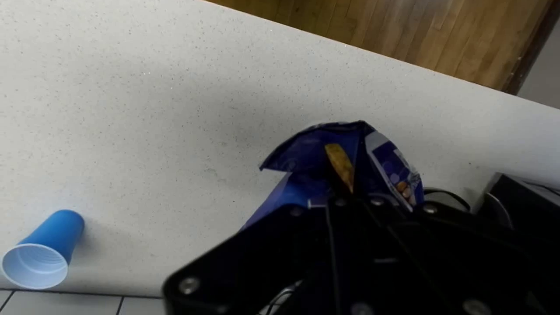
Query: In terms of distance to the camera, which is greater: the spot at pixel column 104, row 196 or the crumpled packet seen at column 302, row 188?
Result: the spot at pixel column 104, row 196
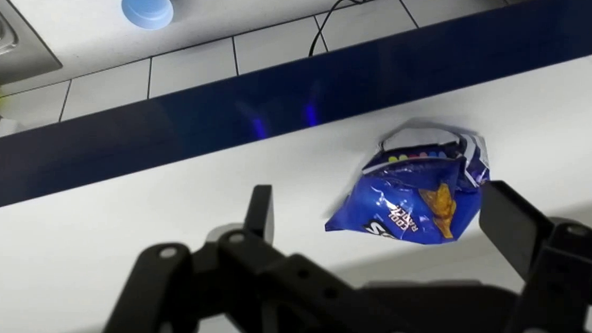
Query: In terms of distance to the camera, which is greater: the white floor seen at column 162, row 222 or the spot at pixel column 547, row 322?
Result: the white floor seen at column 162, row 222
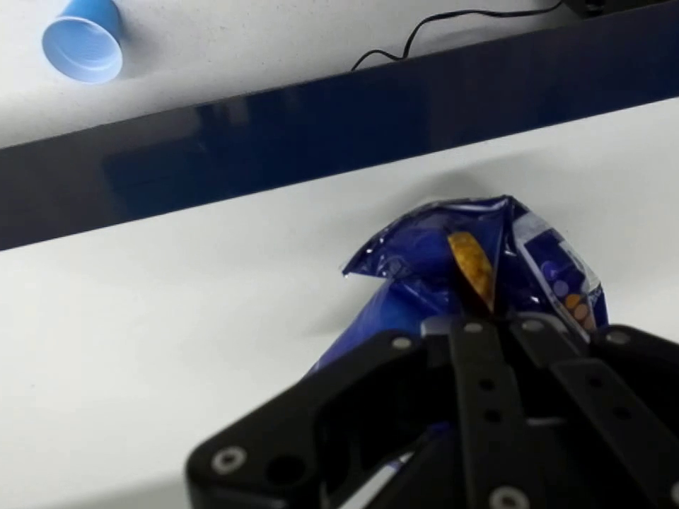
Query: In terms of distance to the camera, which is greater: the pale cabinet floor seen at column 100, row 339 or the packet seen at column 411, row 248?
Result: the pale cabinet floor
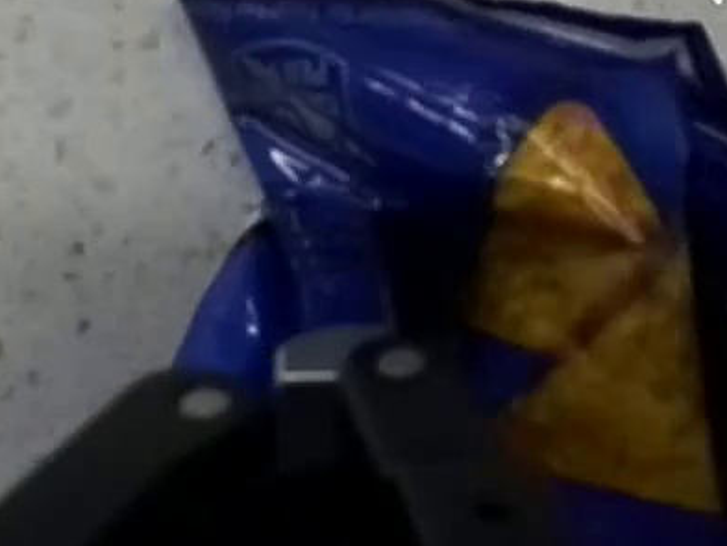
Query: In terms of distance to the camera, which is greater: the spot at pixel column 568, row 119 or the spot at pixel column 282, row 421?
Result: the spot at pixel column 568, row 119
